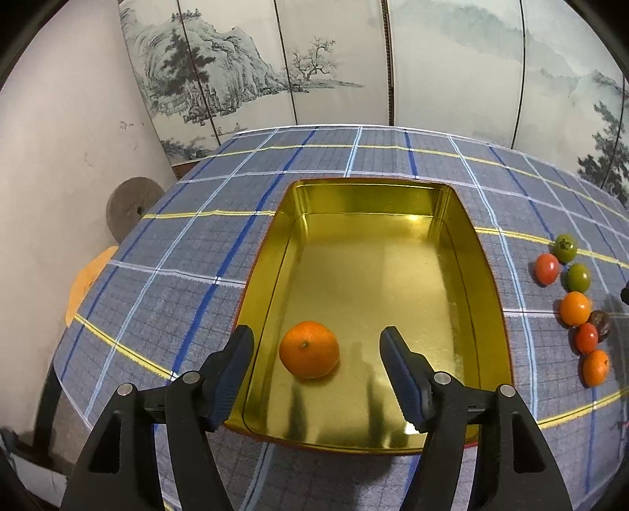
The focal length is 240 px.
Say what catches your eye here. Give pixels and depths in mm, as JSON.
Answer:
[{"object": "orange", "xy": [309, 349], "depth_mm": 147}, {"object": "tin", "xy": [393, 197], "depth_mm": 247}, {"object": "cloth", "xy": [177, 275], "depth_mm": 249}]

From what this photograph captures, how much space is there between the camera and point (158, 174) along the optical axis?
1348mm

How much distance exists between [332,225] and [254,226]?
96 mm

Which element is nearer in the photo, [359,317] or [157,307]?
[359,317]

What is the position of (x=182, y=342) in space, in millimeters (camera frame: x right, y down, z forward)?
(-125, 72, 193)

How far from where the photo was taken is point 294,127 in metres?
0.532

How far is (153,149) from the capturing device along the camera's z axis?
1.242 meters

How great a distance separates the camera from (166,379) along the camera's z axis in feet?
0.558

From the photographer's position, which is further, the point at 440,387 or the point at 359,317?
the point at 359,317

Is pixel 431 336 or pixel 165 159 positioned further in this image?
pixel 165 159

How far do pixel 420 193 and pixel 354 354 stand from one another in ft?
0.587

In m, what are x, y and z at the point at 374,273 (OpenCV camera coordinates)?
(0.055, 0.007, 0.218)

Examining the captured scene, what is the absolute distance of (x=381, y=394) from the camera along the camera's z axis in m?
0.149

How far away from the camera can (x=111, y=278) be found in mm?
265

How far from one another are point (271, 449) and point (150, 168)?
176.9cm

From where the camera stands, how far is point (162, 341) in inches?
7.70

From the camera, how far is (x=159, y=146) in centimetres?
127.7

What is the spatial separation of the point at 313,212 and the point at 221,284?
0.433 ft
